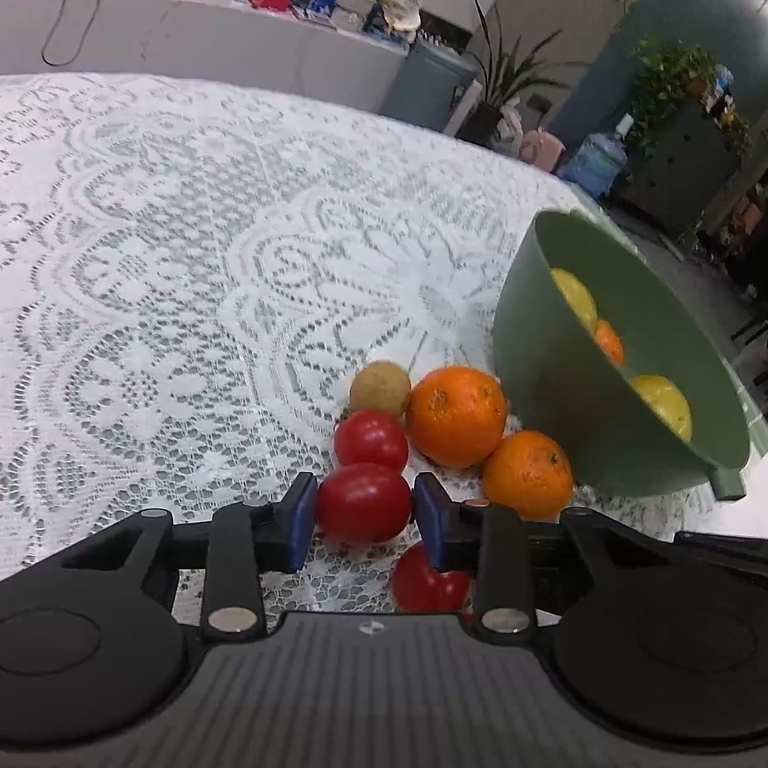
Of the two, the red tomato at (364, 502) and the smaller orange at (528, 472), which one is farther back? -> smaller orange
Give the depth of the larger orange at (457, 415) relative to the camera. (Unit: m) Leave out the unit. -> 0.191
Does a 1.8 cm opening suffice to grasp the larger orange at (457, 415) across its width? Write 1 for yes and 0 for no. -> 0
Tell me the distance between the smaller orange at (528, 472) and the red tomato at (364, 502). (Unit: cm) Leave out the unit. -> 8.7
